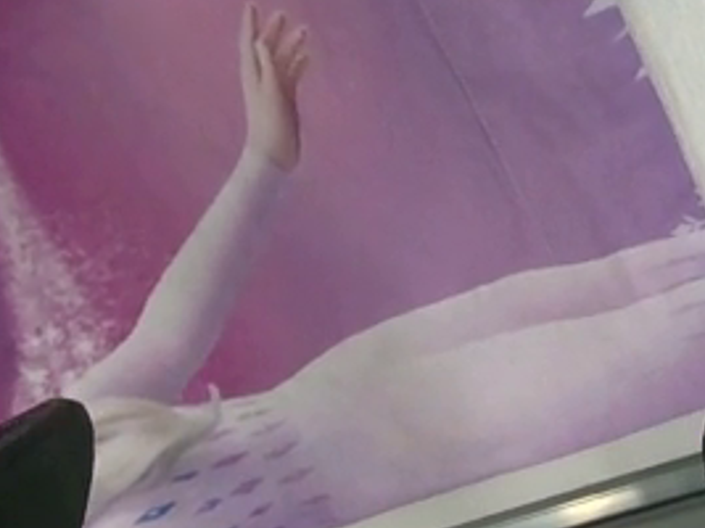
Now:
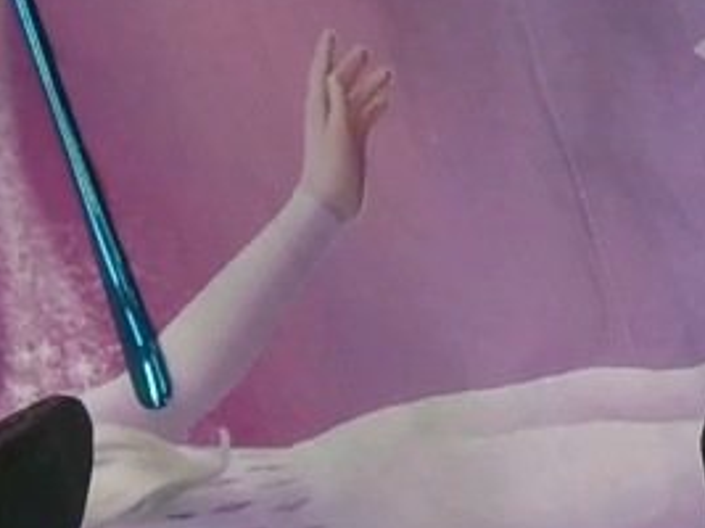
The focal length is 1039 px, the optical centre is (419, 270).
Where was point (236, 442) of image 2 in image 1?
[224, 394]
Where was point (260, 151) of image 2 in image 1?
[208, 119]
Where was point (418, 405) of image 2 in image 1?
[376, 333]
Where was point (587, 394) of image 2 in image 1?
[519, 299]
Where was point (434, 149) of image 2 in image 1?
[350, 93]
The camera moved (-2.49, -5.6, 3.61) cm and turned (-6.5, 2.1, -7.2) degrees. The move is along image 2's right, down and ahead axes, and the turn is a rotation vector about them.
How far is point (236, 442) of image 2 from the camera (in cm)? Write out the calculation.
Same point in image 1: (224, 394)
Lens distortion: small
Corrected for the turn = (224, 394) rotated by (6.5, -2.1, 7.2) degrees = (179, 249)
Shift in y = 249 - 442 = -193 px
Pixels from centre = 249 - 270 = -21 px
Depth = (focal length · move down - pixels from centre · move ahead) / shift = (1039 · (-5.6) - (-21) · 3.61) / (-193) = (-5818.4 - (-75.81)) / (-193) = -5742.59 / (-193) = 29.8 cm
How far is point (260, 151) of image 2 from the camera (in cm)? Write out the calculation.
Same point in image 1: (208, 119)
Lens distortion: small
Corrected for the turn = (208, 119) rotated by (6.5, -2.1, 7.2) degrees = (191, -34)
Shift in y = -34 - 151 = -185 px
Pixels from centre = -34 - 270 = -304 px
Depth = (focal length · move down - pixels from centre · move ahead) / shift = (1039 · (-5.6) - (-304) · 3.61) / (-185) = (-5818.4 - (-1097.44)) / (-185) = -4720.96 / (-185) = 25.5 cm
